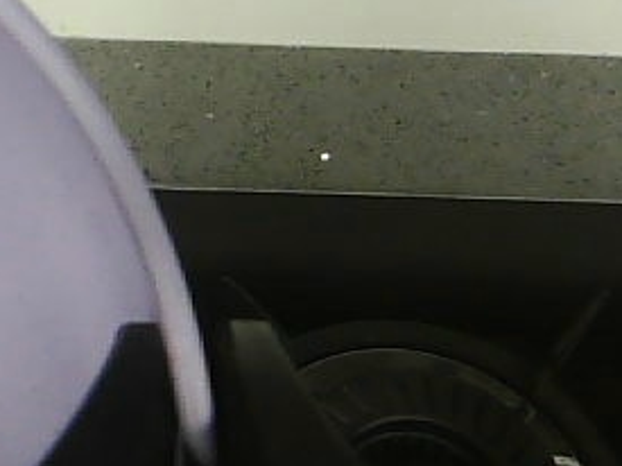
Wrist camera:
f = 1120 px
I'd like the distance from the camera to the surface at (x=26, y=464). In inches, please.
~5.7 in
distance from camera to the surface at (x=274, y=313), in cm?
~50.7 cm
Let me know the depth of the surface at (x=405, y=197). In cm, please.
~54.9 cm
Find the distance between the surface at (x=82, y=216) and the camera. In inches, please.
~5.4 in
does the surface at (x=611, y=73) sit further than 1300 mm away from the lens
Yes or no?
No
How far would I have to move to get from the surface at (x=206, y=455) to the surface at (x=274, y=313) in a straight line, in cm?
~40.2 cm
